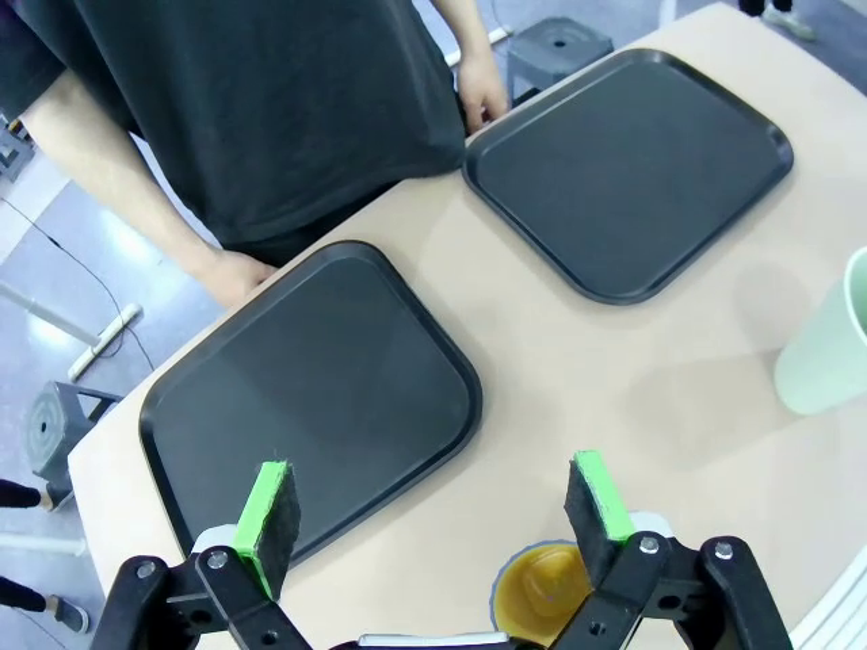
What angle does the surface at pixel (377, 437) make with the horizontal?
roughly 0 degrees
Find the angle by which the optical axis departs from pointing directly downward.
roughly 27 degrees
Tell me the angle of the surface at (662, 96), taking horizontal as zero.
roughly 1 degree
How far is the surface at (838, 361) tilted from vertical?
roughly 4 degrees
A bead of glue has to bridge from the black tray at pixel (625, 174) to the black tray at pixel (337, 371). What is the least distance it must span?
roughly 5in
